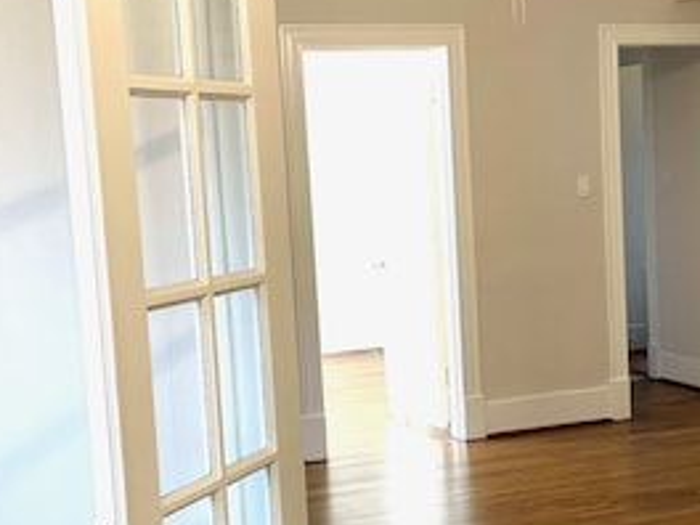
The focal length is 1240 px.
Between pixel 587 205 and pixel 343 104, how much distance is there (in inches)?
152

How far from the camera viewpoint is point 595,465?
5940 mm

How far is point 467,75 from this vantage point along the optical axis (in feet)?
21.4

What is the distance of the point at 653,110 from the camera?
8.05 m

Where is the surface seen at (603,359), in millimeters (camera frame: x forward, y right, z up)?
(6898, 1427, -546)

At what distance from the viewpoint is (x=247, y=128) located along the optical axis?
2303 millimetres

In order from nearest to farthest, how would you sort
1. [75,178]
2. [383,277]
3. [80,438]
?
1. [75,178]
2. [80,438]
3. [383,277]

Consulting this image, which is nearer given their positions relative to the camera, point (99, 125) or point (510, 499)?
point (99, 125)

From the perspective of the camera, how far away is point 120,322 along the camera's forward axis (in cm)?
193

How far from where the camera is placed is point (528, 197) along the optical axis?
6.69 m

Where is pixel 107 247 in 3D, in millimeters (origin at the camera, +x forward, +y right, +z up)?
(1903, -367, 20)

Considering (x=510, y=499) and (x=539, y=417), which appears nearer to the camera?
(x=510, y=499)

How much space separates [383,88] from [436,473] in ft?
13.0

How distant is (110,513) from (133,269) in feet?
1.26

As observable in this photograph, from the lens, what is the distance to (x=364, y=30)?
6294 mm

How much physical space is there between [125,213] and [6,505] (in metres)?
0.74

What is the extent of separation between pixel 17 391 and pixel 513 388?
15.2ft

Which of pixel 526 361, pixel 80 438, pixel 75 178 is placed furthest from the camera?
pixel 526 361

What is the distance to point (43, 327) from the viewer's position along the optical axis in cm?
236

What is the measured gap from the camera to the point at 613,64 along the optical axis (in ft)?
22.2

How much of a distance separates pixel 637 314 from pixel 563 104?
3.39 meters

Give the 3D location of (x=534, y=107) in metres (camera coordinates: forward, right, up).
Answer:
(6.65, 0.99, 0.83)

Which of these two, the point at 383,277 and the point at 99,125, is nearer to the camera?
the point at 99,125
